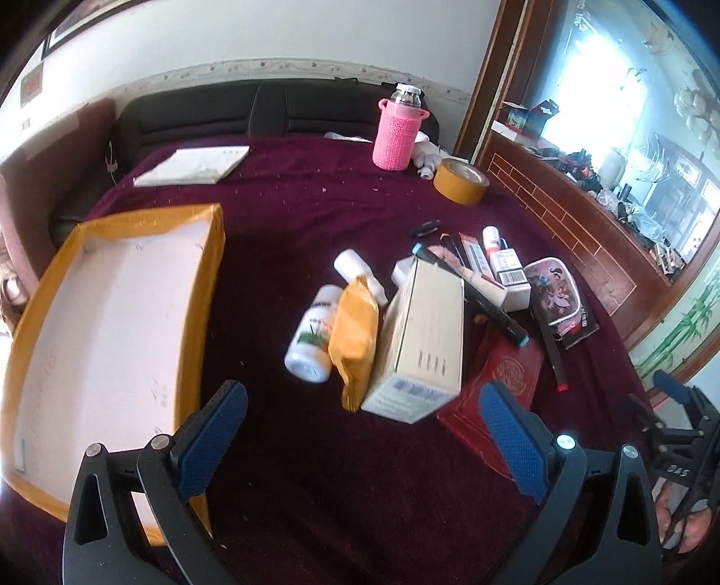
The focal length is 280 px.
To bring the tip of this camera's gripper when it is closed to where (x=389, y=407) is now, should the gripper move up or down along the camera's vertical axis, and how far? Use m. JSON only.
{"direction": "down", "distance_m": 0.036}

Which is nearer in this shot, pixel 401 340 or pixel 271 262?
pixel 401 340

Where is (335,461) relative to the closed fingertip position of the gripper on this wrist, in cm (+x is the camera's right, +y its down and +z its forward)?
(-1.7, 7.3, 3.7)

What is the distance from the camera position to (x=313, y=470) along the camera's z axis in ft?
0.525

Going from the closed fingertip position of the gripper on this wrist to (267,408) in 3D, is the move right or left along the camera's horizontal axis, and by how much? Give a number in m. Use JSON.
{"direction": "left", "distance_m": 0.067}

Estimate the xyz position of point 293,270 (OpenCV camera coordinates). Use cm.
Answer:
(-6.9, -3.5, 27.8)

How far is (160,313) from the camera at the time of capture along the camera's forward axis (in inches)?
8.02

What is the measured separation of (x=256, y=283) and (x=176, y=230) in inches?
5.25

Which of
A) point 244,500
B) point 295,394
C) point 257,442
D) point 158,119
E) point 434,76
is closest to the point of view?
point 244,500

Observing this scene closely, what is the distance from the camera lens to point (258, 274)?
26.5 centimetres

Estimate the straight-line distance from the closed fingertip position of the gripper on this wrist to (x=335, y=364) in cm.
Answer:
3.7

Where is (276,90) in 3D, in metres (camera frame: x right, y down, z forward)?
(-0.416, -1.054, 1.014)

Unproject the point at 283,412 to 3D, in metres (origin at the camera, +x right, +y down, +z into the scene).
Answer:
(-0.056, 0.078, 0.183)

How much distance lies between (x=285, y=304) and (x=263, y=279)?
4.1 cm

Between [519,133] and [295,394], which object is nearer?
[295,394]

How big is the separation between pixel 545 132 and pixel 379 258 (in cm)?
134.8

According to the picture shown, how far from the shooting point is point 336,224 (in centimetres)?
34.5

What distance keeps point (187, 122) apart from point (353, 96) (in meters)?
0.867

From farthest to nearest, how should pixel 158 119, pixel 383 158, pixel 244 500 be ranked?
pixel 158 119 > pixel 383 158 > pixel 244 500

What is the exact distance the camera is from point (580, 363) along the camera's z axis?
0.879ft

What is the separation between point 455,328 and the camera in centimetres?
17.3

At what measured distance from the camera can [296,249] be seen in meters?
0.300

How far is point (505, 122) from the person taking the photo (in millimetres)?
1017

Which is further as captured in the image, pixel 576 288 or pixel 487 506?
pixel 576 288

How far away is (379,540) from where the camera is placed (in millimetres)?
132

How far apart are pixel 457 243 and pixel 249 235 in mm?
267
